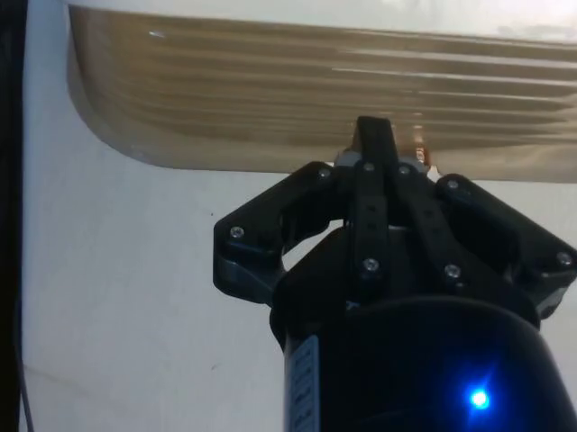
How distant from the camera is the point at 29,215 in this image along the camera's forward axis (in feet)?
1.798

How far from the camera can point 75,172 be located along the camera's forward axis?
52.6 centimetres

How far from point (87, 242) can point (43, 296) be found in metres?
0.090

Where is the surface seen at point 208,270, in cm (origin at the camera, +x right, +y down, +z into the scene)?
(-8.9, 4.9, 59.7)

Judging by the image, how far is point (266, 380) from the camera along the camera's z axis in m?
0.695

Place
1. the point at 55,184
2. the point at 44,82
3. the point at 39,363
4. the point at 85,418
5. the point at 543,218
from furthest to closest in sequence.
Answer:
the point at 85,418, the point at 39,363, the point at 543,218, the point at 55,184, the point at 44,82

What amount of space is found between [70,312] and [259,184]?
0.265m

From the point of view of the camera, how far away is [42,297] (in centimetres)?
60.2

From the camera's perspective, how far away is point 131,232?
56.5cm

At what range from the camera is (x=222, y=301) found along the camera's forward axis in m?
0.622

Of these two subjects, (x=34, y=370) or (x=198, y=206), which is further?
(x=34, y=370)

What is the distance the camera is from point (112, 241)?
57.0 centimetres

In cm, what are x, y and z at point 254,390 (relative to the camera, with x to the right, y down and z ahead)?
(-4.6, 21.1, 70.4)

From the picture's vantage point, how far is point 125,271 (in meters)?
0.591

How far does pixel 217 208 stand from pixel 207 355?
0.208 m

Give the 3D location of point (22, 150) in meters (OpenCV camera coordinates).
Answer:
(-0.248, -0.070, 0.514)

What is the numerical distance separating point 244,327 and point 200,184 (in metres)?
0.195

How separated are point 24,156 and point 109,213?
9.2 cm

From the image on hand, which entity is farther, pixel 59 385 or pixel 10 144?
pixel 59 385

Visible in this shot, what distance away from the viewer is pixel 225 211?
22.02 inches

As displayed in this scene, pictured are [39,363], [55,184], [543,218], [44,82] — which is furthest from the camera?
[39,363]

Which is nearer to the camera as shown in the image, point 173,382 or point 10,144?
point 10,144

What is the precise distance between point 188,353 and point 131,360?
0.069 m
